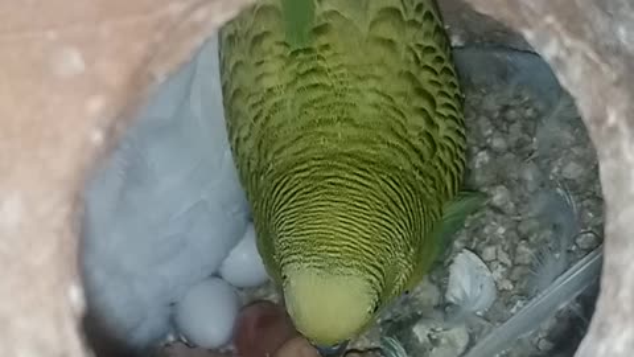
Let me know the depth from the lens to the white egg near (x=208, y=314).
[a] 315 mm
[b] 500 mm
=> b
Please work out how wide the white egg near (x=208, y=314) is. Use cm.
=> 1.5 cm
